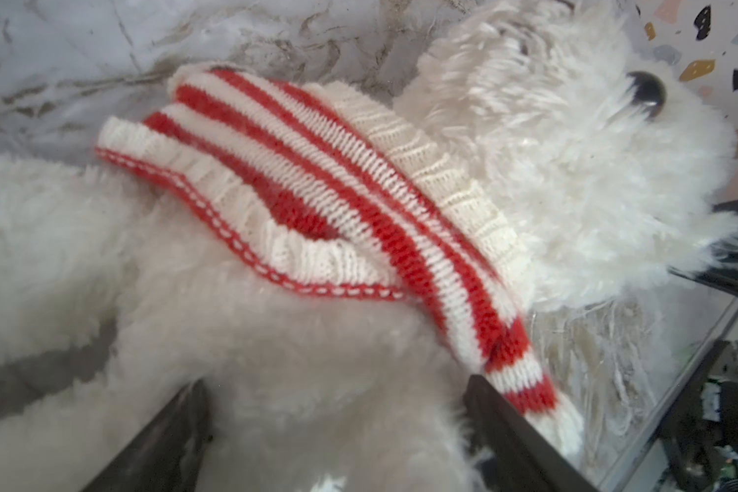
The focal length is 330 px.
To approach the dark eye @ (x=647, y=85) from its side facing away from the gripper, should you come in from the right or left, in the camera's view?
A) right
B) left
A) right

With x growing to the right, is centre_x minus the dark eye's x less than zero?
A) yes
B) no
A) yes

